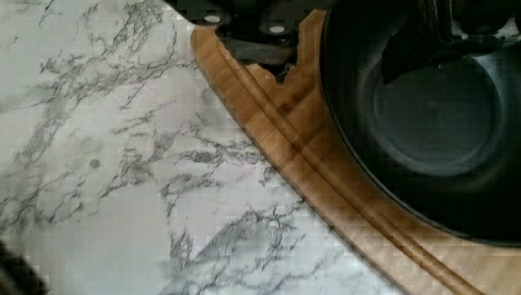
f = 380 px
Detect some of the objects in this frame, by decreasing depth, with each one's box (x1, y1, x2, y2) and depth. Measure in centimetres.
- wooden cutting board: [192, 11, 521, 295], 24.0 cm
- black frying pan: [321, 0, 521, 246], 23.9 cm

